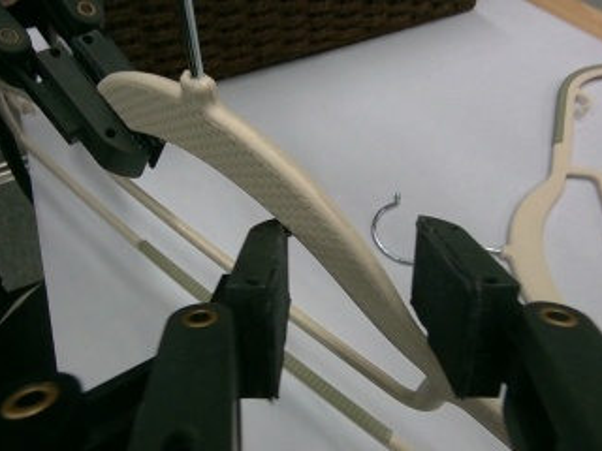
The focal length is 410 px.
Operator: Give me the depth of the spot at (426, 109). (Unit: millimetres)
Robot: The spot at (426, 109) lies at roughly 320mm from the camera.
Operator: Can you tell me whether the spot at (254, 175) or the spot at (31, 341) is closer to the camera?
Robot: In this photo, of the spot at (254, 175) and the spot at (31, 341), the one closer to the camera is the spot at (254, 175).
Operator: dist the spot at (59, 59) to the spot at (426, 109)? (Unit: millimetres)
Robot: The real-world distance between the spot at (59, 59) and the spot at (426, 109) is approximately 259mm.
Operator: So how far away from us is the spot at (416, 91) in this picture? (Unit: millimetres)
Robot: The range from the camera to the spot at (416, 91) is 335mm.
Operator: I'd like the distance from the camera to the spot at (576, 27). (Unit: millimetres)
Robot: The z-distance from the camera to the spot at (576, 27) is 389mm.
Operator: Estimate depth: the spot at (599, 141). (Unit: millimetres)
Robot: Measured from the camera, the spot at (599, 141) is 289mm away.
